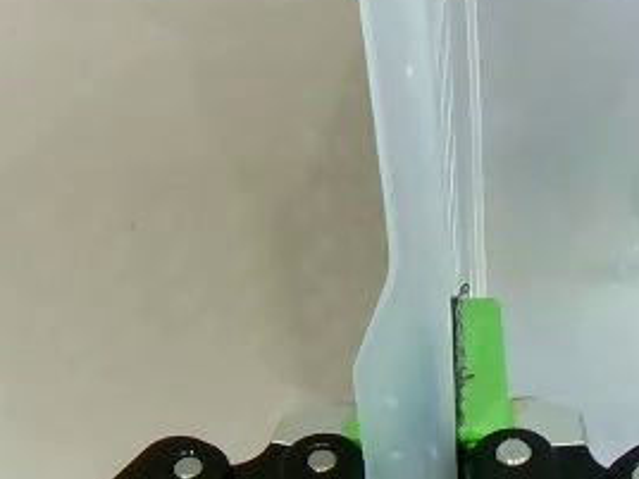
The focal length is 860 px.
How far does the camera sit from pixel (292, 108)?
=> 18.2 centimeters
Is pixel (458, 120) more distant from the camera than 30 centimeters?
=> No
Say the depth of pixel (568, 325).
=> 19.5 centimeters
how far away is pixel (451, 356) from the camera in this shot
=> 12.5 centimeters
Of pixel (187, 382) and pixel (461, 194), which has the smaller depth?
=> Pixel (461, 194)
